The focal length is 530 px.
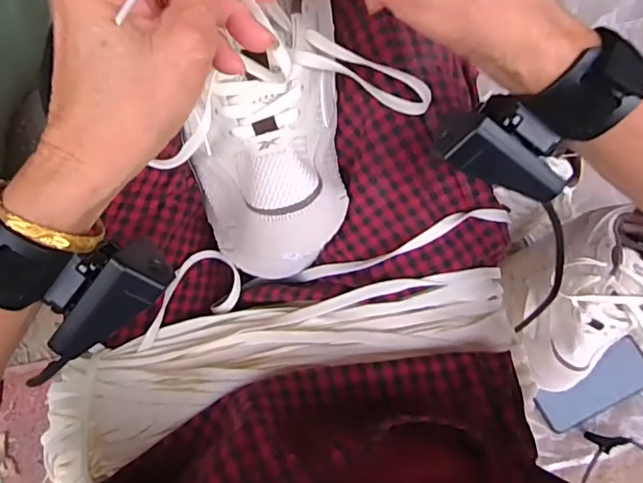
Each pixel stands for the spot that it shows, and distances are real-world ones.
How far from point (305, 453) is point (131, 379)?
0.474 ft

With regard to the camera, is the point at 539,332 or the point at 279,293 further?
the point at 539,332

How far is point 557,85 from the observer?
0.829 feet

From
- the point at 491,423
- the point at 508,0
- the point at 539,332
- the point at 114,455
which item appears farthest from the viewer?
the point at 539,332

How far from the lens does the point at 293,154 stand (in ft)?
1.109

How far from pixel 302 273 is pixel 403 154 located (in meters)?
0.117

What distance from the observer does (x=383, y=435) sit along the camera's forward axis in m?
0.273

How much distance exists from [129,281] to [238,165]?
0.437ft

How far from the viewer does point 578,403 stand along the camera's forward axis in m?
0.775

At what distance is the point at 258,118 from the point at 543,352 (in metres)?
0.478

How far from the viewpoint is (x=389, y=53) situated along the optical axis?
0.356 meters

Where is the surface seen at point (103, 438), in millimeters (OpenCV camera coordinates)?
(-149, 135, 353)

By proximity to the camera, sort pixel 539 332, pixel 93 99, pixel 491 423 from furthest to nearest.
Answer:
pixel 539 332, pixel 491 423, pixel 93 99

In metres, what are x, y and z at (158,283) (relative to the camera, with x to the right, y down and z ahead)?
(-0.078, 0.020, 0.246)

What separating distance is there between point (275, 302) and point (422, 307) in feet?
0.342

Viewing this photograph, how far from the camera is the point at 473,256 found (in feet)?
1.236

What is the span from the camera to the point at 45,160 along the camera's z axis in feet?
0.692

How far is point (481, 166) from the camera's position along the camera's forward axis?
0.941 ft

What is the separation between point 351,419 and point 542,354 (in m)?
0.408

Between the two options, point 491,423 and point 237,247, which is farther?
point 237,247

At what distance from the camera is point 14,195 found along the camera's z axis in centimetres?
21.1

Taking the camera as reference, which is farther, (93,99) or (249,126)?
(249,126)

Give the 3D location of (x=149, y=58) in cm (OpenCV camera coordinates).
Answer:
(-6.9, -7.3, 20.2)
